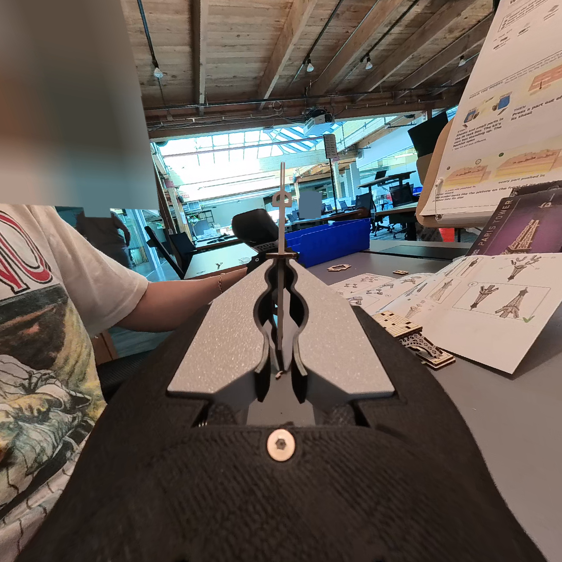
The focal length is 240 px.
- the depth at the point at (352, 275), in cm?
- 56 centimetres
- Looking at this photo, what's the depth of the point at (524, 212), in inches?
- 12 inches
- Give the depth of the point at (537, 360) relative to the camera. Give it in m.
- 0.21 metres
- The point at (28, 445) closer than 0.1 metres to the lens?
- no
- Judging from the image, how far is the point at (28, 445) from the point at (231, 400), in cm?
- 23 centimetres
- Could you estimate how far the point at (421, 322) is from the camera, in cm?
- 28 centimetres
